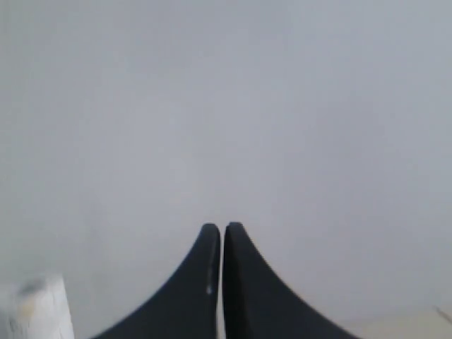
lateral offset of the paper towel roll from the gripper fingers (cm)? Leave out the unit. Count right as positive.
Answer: -19
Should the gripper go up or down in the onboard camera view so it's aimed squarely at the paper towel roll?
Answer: down
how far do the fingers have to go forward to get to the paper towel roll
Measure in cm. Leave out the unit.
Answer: 18
